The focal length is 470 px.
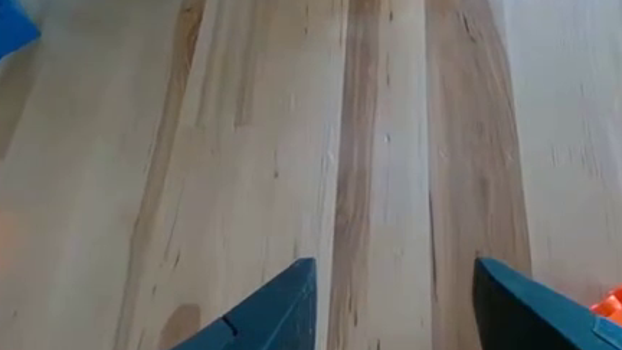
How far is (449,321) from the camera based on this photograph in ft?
0.624

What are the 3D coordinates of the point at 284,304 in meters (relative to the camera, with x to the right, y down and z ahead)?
(-0.004, 0.022, 0.080)

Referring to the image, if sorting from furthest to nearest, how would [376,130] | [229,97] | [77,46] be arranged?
[77,46] → [229,97] → [376,130]

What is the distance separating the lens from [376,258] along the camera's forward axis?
208 millimetres

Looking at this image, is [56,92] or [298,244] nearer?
[298,244]

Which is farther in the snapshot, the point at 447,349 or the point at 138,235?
the point at 138,235

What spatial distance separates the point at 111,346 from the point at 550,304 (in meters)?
0.194

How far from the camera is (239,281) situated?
214 millimetres

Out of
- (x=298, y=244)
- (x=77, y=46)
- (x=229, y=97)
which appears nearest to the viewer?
(x=298, y=244)

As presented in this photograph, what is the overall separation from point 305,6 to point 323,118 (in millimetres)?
81

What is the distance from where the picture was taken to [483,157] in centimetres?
22.2

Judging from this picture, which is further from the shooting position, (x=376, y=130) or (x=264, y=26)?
(x=264, y=26)

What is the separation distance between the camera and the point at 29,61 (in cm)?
29.8

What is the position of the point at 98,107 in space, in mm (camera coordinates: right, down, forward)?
(-118, -37, 274)

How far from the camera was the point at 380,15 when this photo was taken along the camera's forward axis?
0.272m

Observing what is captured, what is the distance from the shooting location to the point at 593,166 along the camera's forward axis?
0.210 metres

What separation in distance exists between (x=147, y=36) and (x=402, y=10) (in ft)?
0.499

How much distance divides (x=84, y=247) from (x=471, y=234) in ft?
0.607

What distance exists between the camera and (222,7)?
0.964 feet

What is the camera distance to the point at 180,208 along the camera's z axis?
0.776 feet

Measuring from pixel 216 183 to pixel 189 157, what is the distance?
2.3 centimetres

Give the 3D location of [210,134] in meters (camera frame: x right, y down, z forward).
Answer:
(-0.052, -0.021, 0.254)
